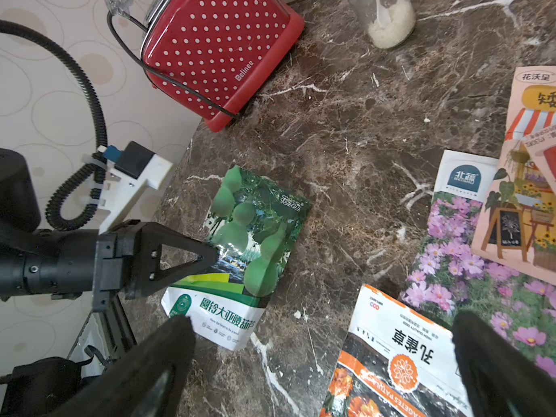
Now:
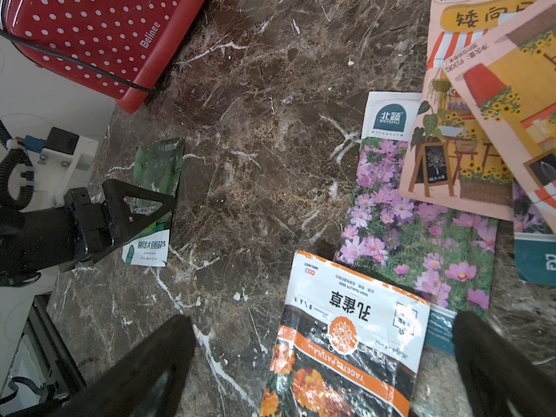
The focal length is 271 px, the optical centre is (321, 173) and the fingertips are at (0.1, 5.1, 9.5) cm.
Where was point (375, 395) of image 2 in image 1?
out of view
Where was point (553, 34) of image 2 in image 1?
out of view
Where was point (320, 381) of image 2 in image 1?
[376, 412]
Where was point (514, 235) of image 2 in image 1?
out of view
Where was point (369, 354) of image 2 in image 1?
[429, 396]
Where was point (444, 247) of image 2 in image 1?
[513, 309]
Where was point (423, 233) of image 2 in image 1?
[492, 292]
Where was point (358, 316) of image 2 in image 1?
[420, 358]
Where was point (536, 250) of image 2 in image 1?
out of view
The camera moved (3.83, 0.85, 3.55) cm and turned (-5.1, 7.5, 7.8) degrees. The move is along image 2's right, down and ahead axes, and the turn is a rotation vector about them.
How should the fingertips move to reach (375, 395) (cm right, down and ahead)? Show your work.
Match in image 1: out of view, so can't triangulate
Depth by eye ≈ 18.5 cm
Right of the camera ≈ 3.7 cm
Down from the camera ≈ 14.1 cm
Offset = (right, down, depth) − fingertips = (3.7, 14.1, 18.5) − (0.1, 5.1, 9.5) = (3.6, 9.0, 9.0) cm
Would the fingertips close on that exact spot? no
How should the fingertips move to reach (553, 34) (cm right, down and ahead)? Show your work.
Match in image 1: out of view, so can't triangulate
Depth by eye ≈ 16.9 cm
Right of the camera ≈ 14.5 cm
Down from the camera ≈ -8.1 cm
Offset = (right, down, depth) − fingertips = (14.5, -8.1, 16.9) − (0.1, 5.1, 9.5) = (14.4, -13.2, 7.4) cm
Would the fingertips close on that exact spot? no
